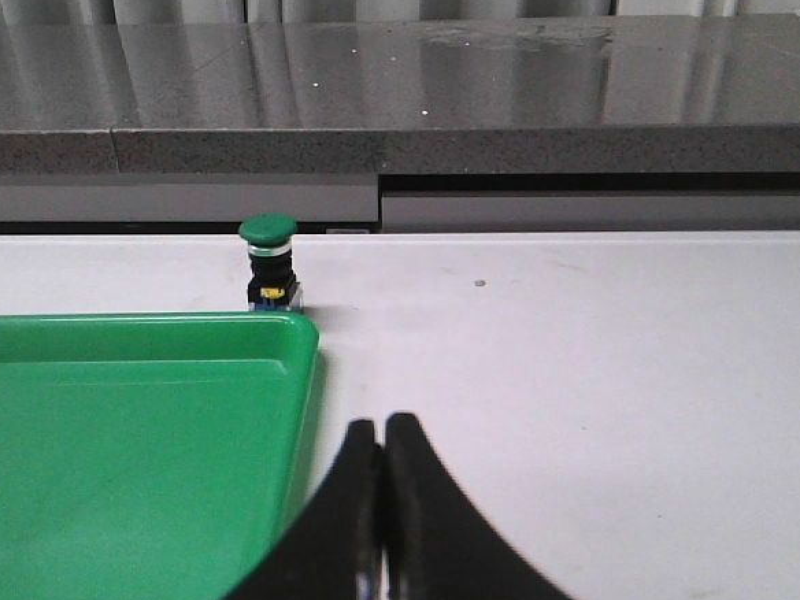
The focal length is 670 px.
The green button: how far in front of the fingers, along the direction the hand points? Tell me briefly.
0.321 meters.

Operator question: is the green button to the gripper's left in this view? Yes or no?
yes

